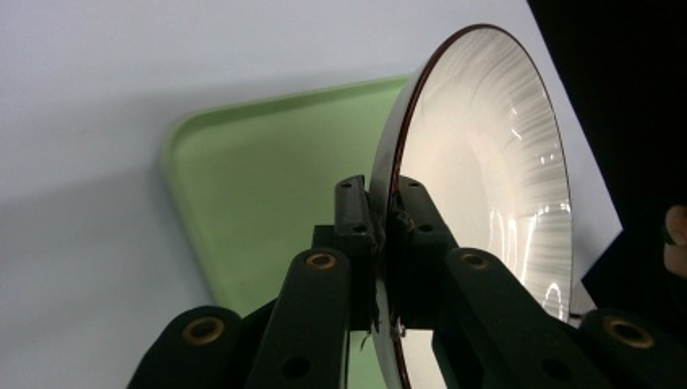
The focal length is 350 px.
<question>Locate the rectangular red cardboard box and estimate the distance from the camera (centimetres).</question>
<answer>Not in the image.</answer>
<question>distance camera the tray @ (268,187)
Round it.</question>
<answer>24 centimeters.</answer>
